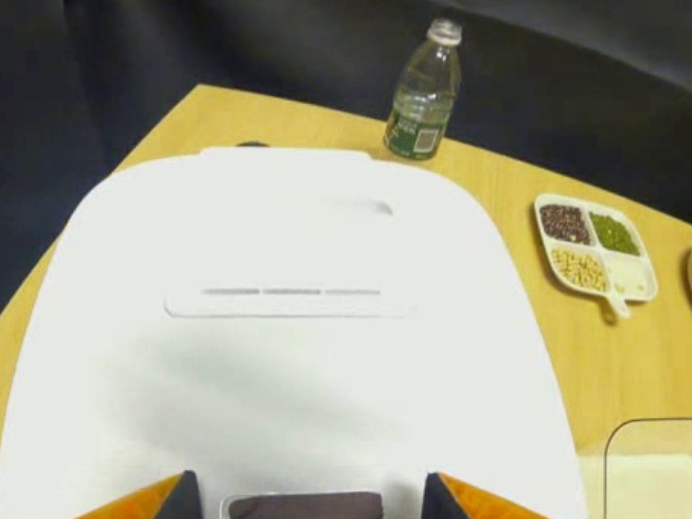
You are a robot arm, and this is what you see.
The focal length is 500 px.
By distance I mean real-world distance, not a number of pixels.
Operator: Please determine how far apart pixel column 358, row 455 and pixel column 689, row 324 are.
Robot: Around 46 cm.
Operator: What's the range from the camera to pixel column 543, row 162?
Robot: Around 67 cm.
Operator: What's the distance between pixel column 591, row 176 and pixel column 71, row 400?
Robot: Around 74 cm.
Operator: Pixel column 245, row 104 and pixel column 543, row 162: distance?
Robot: Around 43 cm.
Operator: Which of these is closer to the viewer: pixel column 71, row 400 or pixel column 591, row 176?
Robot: Pixel column 71, row 400.
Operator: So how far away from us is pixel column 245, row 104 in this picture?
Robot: Around 59 cm.
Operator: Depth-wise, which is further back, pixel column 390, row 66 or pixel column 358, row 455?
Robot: Pixel column 390, row 66.
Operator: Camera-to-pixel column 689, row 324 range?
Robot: Around 44 cm.
